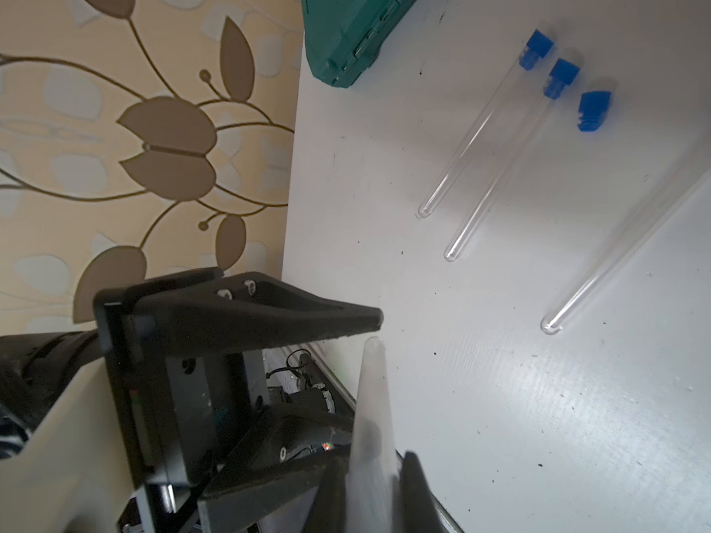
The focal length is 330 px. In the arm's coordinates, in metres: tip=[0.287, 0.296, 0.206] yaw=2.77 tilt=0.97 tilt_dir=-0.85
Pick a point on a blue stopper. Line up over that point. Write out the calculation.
Blue stopper: pixel (597, 101)
Spot straight below the gripper: (610, 359)
Error right in the picture ~ -0.011 m
Error up in the picture ~ 0.153 m
Picture right, in the arm's axes = (cos(yaw), sin(yaw)) = (cos(2.77), sin(2.77)) = (-0.932, 0.363)
Picture up, in the arm's axes = (-sin(yaw), cos(yaw)) = (-0.363, -0.932)
Move = error right * picture right + error up * picture up = -0.011 * (-0.932, 0.363) + 0.153 * (-0.363, -0.932) = (-0.045, -0.147) m
New position = tip + move = (0.287, 0.296) + (-0.045, -0.147) = (0.242, 0.149) m
Distance to move = sqrt((-0.045)**2 + (-0.147)**2) = 0.154 m
Lined up before the move (within 0.02 m)? 0.154 >= 0.02, so no
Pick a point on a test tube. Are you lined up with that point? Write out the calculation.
Test tube: pixel (538, 47)
Spot straight below the gripper: (610, 359)
Error right in the picture ~ -0.049 m
Error up in the picture ~ 0.200 m
Picture right, in the arm's axes = (cos(yaw), sin(yaw)) = (cos(2.77), sin(2.77)) = (-0.932, 0.363)
Picture up, in the arm's axes = (-sin(yaw), cos(yaw)) = (-0.363, -0.932)
Move = error right * picture right + error up * picture up = -0.049 * (-0.932, 0.363) + 0.200 * (-0.363, -0.932) = (-0.027, -0.204) m
New position = tip + move = (0.287, 0.296) + (-0.027, -0.204) = (0.260, 0.092) m
Distance to move = sqrt((-0.027)**2 + (-0.204)**2) = 0.206 m
Lined up (within 0.02 m)? 0.206 >= 0.02, so no
